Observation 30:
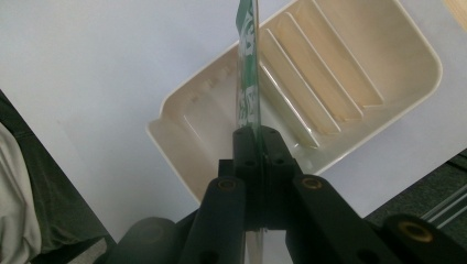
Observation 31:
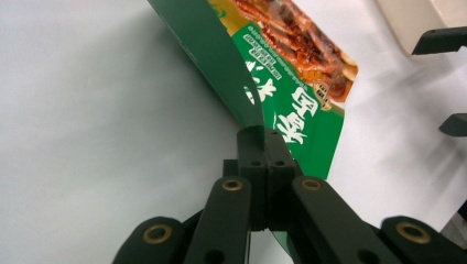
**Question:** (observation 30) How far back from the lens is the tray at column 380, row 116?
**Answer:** I'd estimate 225 mm.

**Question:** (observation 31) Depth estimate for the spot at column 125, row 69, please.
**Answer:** It's 138 mm away.

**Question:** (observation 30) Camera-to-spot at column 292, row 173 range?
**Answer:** It's about 83 mm away.

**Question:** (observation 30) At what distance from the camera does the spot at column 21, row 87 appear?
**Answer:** Its depth is about 315 mm.

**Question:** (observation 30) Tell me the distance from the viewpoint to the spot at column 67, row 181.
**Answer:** Looks like 420 mm.

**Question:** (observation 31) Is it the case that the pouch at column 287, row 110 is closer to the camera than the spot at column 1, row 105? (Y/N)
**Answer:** N.

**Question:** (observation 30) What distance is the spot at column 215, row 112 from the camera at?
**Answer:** I'd say 295 mm.

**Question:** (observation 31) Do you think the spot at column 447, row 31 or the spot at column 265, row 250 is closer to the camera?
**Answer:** The closer one is the spot at column 265, row 250.

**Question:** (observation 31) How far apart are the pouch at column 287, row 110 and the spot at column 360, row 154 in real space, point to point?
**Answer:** ~89 mm

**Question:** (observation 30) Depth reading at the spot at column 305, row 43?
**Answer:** 262 mm or so.

